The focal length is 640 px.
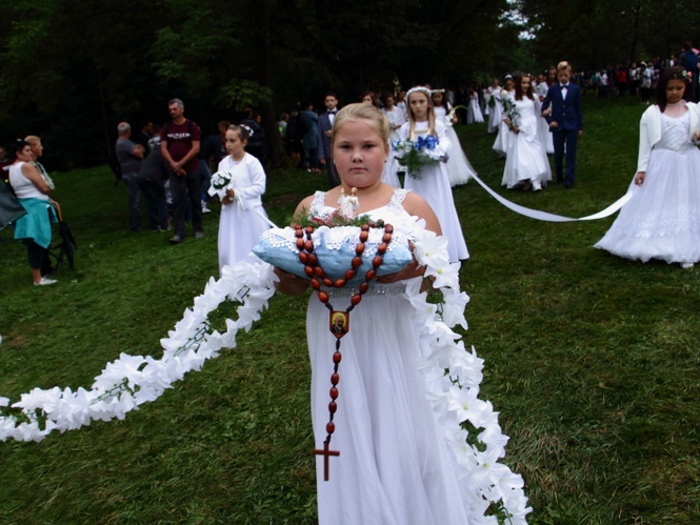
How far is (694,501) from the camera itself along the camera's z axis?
3513mm

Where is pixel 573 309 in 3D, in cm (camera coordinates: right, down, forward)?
(220, 47, 633)

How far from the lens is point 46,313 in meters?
9.11

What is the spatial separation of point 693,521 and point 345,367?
6.75 feet

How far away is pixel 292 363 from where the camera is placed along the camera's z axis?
19.5 feet

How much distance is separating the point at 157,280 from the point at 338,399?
750cm

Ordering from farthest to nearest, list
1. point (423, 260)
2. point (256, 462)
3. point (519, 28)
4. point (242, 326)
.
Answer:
point (519, 28) > point (256, 462) > point (242, 326) > point (423, 260)

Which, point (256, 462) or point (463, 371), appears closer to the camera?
point (463, 371)

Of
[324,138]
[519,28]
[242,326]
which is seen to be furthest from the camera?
[519,28]

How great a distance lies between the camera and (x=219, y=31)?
581 inches

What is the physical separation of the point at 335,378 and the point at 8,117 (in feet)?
74.0

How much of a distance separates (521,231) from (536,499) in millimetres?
6385

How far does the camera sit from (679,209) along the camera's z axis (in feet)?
24.0

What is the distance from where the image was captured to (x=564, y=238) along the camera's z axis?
8.99 m

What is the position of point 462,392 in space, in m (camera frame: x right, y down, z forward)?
(0.49, 0.56, 2.77)

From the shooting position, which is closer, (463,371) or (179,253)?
(463,371)

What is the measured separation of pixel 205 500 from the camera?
416 cm

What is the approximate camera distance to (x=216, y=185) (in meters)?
8.04

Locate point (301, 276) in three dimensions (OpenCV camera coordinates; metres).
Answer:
(-0.21, 0.06, 2.78)

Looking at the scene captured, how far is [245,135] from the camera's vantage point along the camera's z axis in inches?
322

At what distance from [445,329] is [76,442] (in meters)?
3.74

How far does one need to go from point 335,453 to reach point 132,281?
317 inches

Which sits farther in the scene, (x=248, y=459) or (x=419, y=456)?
(x=248, y=459)
